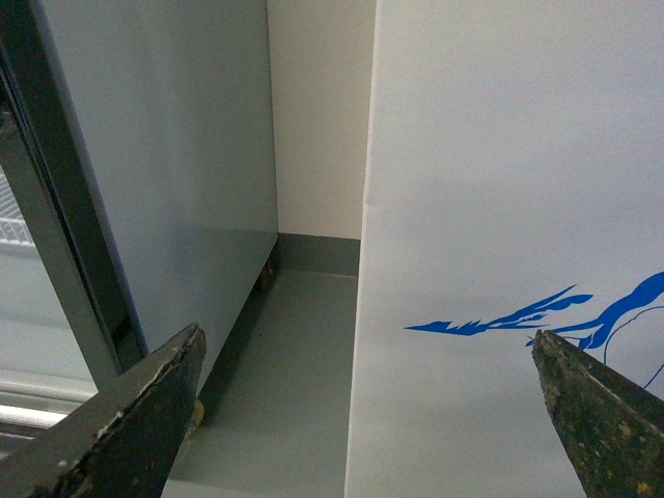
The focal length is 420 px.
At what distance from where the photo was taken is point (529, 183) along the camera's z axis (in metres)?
0.220

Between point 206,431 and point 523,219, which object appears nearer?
point 523,219

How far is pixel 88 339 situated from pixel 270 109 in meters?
0.566

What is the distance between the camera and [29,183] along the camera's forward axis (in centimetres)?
30.6

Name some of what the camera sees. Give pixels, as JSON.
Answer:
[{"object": "grey cabinet", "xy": [175, 155]}]

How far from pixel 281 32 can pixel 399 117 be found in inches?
25.64

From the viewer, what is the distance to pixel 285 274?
104.0cm

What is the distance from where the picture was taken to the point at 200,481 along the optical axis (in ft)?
1.968

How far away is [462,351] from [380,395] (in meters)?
0.077

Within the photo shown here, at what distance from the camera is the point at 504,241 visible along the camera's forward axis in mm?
241

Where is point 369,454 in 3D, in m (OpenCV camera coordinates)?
(0.034, 0.180, 0.371)

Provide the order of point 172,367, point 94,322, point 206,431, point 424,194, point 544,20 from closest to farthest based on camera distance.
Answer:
point 172,367 < point 544,20 < point 424,194 < point 94,322 < point 206,431

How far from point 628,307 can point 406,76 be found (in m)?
0.199

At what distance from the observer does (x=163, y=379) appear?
3.07 inches

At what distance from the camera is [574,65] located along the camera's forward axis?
0.188 meters

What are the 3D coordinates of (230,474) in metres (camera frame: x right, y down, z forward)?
(-0.150, 0.327, 0.613)

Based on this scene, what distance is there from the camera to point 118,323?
40.7cm

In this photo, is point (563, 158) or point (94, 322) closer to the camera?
point (563, 158)
